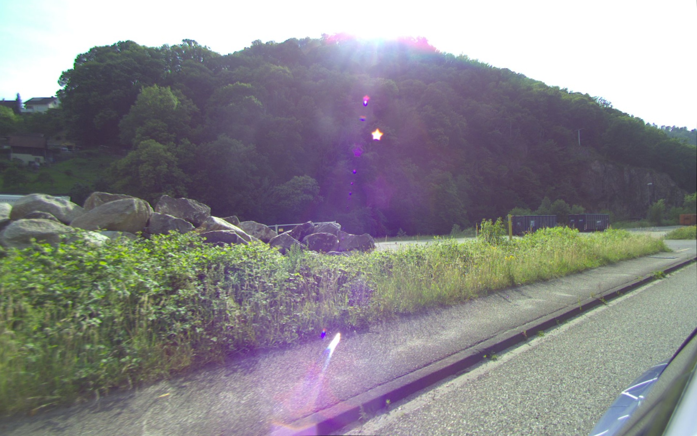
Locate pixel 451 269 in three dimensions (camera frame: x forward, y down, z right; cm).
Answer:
(670, 99, 199)

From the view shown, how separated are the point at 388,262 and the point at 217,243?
121 inches

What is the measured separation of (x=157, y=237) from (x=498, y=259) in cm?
716

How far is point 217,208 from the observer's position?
6894 cm

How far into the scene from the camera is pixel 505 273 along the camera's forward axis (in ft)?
24.8

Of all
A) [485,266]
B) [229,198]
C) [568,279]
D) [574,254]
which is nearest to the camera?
[485,266]

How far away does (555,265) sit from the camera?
9.04 meters

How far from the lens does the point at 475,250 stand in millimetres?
8573

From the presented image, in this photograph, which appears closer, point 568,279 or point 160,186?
point 568,279

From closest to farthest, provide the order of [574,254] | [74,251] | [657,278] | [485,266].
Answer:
[74,251], [485,266], [657,278], [574,254]

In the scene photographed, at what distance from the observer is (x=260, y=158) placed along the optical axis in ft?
260

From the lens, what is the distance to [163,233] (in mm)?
6111

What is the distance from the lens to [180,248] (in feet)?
19.5

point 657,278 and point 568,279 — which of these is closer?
point 568,279

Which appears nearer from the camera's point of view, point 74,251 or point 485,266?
point 74,251

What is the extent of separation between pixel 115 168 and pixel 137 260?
7702 centimetres

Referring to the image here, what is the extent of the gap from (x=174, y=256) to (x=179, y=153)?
231 ft

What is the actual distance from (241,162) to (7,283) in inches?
2790

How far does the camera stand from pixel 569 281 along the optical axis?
7720 mm

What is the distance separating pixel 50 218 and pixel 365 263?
17.7 ft

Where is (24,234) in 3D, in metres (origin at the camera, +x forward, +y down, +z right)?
(5.21, 0.28, -4.61)

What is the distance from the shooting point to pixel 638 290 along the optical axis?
7.24 m

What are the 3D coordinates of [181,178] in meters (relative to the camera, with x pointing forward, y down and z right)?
(68.81, -6.48, -30.95)
